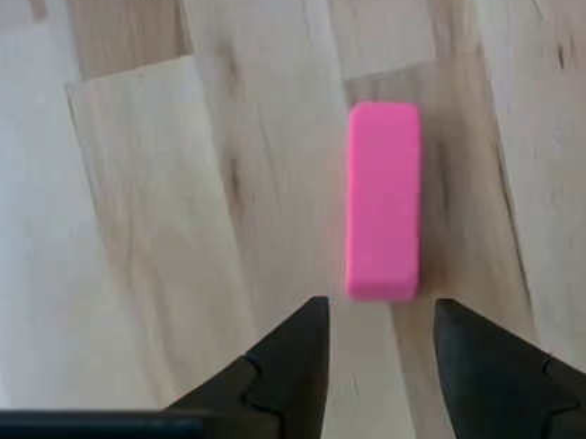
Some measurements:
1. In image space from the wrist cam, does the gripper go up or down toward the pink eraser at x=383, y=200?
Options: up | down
up
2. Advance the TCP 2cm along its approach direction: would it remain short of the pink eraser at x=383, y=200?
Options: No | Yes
Yes
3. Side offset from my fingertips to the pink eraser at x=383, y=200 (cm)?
0.2cm right
